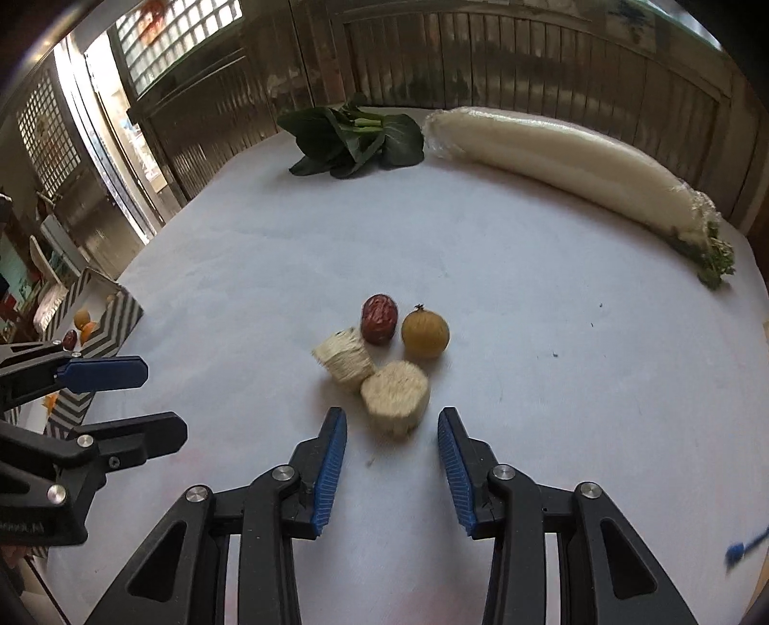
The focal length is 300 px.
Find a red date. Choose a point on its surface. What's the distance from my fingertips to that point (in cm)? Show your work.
Where the fingertips would meet: at (389, 423), depth: about 12.9 cm
Red date: at (380, 311), depth: about 15.0 cm
Forward = object depth - fingertip depth = 15.0 - 12.9 = 2.1 cm
Right of the fingertips: about -0.4 cm
Down from the fingertips: about -5.2 cm
Total distance = sqrt(forward^2 + right^2 + down^2) = sqrt(2.1^2 + (-0.4)^2 + (-5.2)^2) = 5.6 cm
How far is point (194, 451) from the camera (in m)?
0.136
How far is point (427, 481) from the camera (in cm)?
11.8
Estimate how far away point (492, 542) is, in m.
0.098
